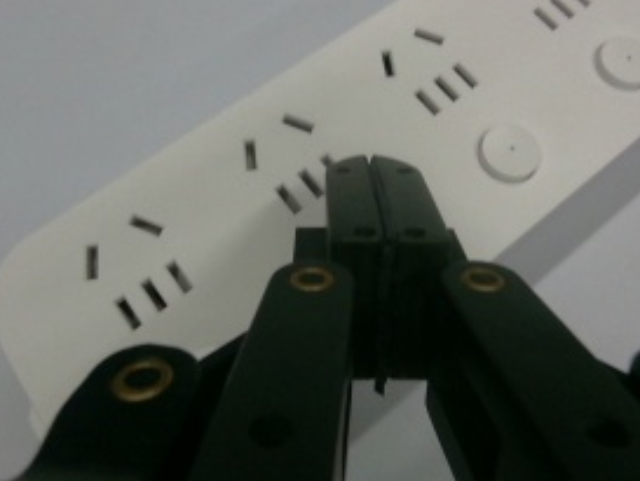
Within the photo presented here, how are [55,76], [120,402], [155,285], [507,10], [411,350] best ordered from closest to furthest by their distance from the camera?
1. [120,402]
2. [411,350]
3. [155,285]
4. [507,10]
5. [55,76]

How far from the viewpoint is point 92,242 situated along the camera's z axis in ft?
0.372

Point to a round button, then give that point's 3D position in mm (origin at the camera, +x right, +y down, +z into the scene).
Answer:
(509, 151), at (45, -21, 119)

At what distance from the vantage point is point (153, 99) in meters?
0.159

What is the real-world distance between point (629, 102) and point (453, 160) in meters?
0.049

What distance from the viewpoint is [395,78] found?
0.415 feet

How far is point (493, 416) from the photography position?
6.2 cm

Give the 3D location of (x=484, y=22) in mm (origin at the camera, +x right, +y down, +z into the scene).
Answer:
(43, -58, 132)

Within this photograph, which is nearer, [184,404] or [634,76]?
[184,404]

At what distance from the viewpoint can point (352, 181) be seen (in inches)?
3.76

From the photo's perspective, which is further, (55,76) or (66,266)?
(55,76)

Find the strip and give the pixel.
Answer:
[223, 226]

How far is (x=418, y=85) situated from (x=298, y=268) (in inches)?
2.74

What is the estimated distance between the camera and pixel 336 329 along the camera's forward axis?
6.7cm

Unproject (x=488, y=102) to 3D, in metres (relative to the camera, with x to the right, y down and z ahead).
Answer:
(0.042, -0.035, 0.125)

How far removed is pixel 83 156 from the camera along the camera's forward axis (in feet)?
0.504

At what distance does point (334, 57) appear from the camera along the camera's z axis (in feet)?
0.421

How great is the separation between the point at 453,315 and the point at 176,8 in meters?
0.149
